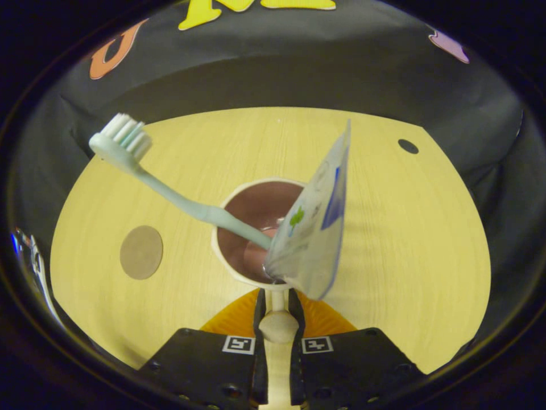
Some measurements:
The range from the camera to the spot at pixel 174,320 is 15.0 cm.
The scene depth at the spot at pixel 211,158 is 28.2 cm.
The segment joining the spot at pixel 207,327 and the spot at pixel 174,320 has a length of 14.0 cm.
Of the spot at pixel 207,327 and the spot at pixel 239,126, the more distant from the viewpoint is the spot at pixel 239,126.
In terms of distance to the camera, between the spot at pixel 317,112 and the spot at pixel 170,230 the larger belongs to the spot at pixel 317,112.
The depth of the spot at pixel 354,312 is 15.0 cm.
The distance from the spot at pixel 239,126 to the spot at pixel 211,158 is 11.4 cm.
